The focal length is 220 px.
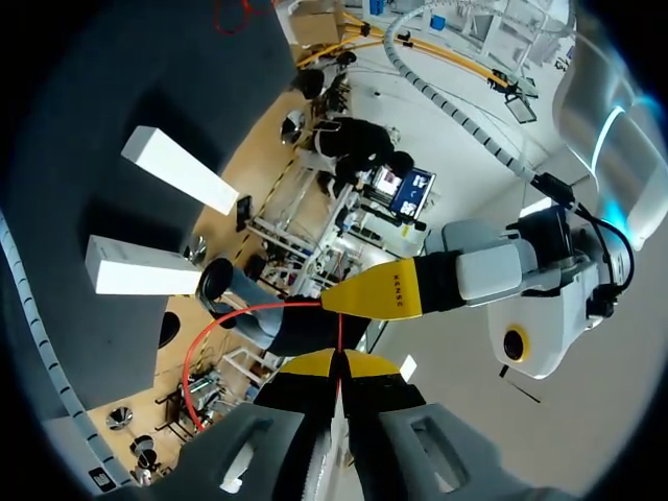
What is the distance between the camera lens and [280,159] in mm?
1962

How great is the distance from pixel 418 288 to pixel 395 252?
252.19 inches

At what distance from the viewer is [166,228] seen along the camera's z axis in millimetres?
404

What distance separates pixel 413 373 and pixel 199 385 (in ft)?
10.096

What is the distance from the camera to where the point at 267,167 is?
6.104ft

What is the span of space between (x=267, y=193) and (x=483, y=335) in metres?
2.696

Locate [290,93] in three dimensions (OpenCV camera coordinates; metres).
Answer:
(-0.434, -1.425, 1.520)

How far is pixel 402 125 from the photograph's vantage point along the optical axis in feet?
8.601

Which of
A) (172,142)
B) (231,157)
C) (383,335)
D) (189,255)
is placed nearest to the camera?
(172,142)

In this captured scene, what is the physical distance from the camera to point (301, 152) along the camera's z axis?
207.8 centimetres

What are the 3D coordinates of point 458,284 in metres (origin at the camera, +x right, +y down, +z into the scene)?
(0.052, 0.013, 0.087)

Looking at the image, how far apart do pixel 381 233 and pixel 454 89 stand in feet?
16.118

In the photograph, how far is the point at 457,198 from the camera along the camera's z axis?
12.296 feet

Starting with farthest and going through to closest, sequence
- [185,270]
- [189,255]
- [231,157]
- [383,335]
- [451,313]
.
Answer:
[383,335] > [451,313] > [189,255] > [231,157] > [185,270]

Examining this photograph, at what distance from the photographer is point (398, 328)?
522.8cm

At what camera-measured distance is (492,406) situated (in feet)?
3.717

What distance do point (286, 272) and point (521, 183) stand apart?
3643 mm

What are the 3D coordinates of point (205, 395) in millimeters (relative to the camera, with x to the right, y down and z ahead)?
(-1540, 1594, 1785)

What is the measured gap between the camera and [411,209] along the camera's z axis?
7.546ft

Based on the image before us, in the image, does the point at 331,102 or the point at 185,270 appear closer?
the point at 185,270

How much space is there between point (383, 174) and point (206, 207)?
186.5cm

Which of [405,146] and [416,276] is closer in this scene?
[416,276]

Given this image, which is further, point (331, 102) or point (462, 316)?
point (462, 316)
